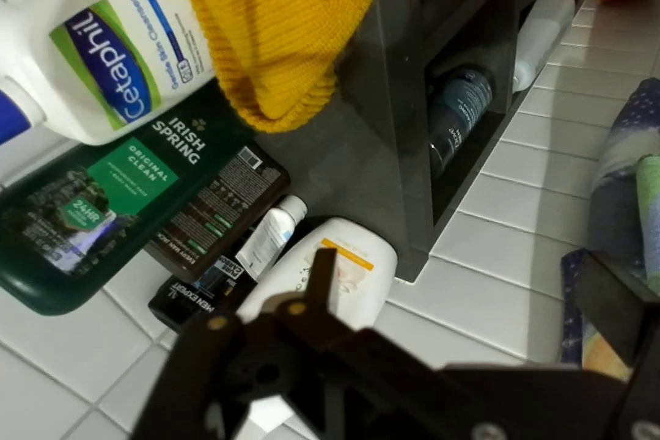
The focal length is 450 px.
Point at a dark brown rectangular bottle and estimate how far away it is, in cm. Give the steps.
Location: (223, 211)
Endpoints: (166, 268), (273, 161)
Size in the image = √((273 − 166)² + (268 − 161)²) = 151 px
Actual size ≈ 14.0 cm
Depth = focal length × actual size / size in the image = 450 × 14.0 / 151 = 41.7 cm
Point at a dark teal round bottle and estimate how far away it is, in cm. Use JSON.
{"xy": [462, 110], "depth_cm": 55.4}
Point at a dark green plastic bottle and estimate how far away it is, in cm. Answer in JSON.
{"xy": [101, 208], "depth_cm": 30.9}
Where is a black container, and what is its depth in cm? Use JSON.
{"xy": [193, 300], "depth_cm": 41.5}
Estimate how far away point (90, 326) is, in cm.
38.4
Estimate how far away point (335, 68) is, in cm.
33.2
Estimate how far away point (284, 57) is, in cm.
26.1
